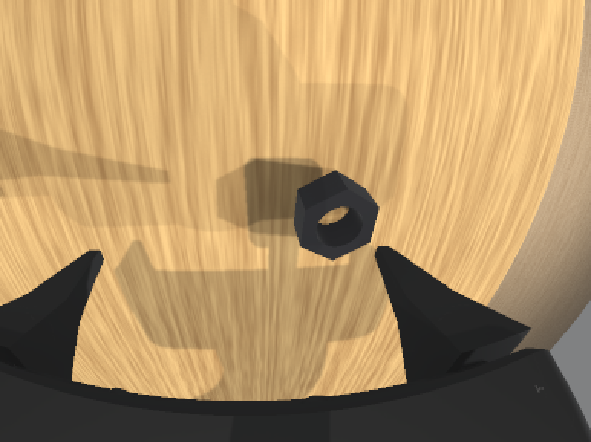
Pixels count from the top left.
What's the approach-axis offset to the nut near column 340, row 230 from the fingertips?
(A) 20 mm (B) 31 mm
B
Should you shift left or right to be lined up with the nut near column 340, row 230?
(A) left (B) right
B
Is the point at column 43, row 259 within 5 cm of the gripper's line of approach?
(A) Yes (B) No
B
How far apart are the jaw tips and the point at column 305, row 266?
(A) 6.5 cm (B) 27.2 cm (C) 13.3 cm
A
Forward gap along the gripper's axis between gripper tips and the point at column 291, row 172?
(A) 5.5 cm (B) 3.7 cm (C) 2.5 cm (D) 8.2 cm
B
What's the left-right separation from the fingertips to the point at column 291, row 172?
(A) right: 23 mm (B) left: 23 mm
A
